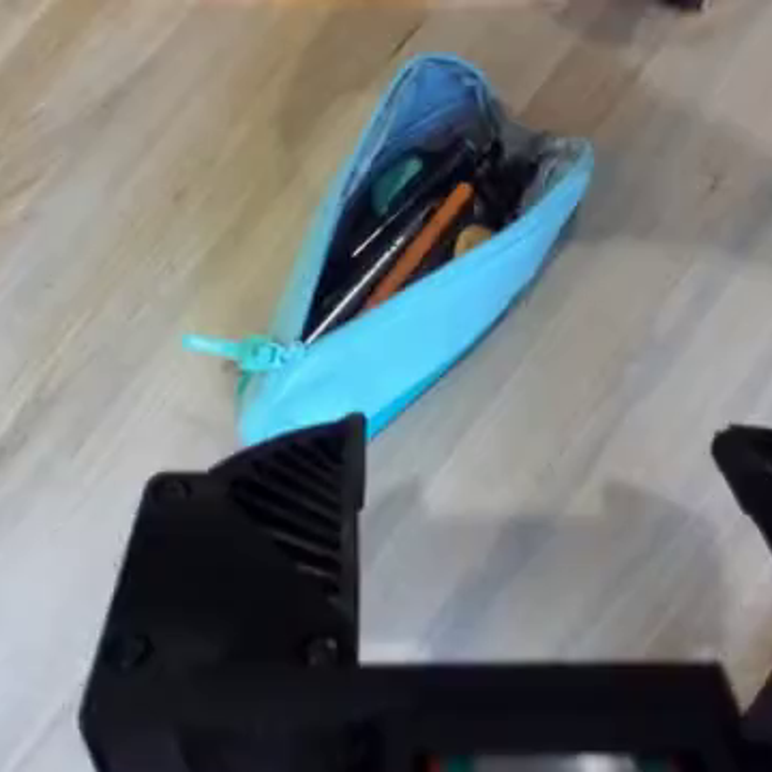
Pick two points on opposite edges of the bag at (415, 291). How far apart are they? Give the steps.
Physical size ≈ 10.9 cm
Edges: (318, 214), (476, 339)
Size in pixels = √((476 - 318)² + (339 - 214)²) = 201 px
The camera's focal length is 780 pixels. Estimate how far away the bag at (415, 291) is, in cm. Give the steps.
Distance from the camera = focal length × physical size / size in pixels = 780 × 10.9 / 201 = 42.3 cm
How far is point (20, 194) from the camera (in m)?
0.517
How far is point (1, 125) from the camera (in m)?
0.531
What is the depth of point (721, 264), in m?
0.447
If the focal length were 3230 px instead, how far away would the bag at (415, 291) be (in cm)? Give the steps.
Distance from the camera = focal length × physical size / size in pixels = 3230 × 10.9 / 201 = 175.2 cm
